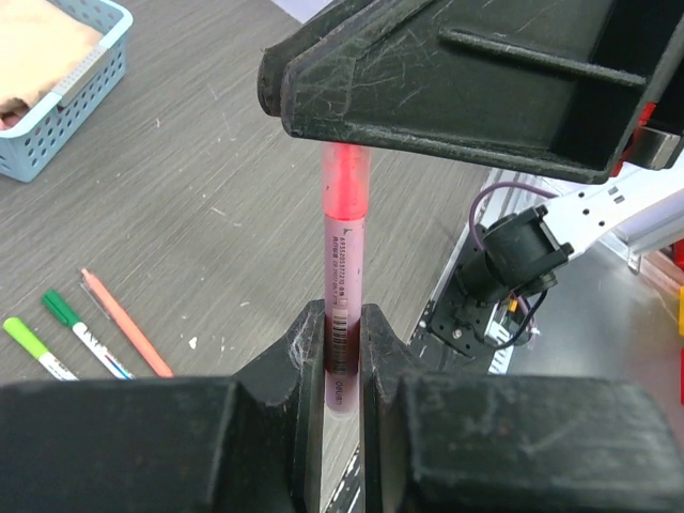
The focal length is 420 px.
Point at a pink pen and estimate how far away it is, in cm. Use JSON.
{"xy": [345, 160], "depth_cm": 10.5}
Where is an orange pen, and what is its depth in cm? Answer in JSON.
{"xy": [122, 320], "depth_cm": 38.0}
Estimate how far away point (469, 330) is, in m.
0.517
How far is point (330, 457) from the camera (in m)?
0.401
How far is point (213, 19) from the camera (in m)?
0.613
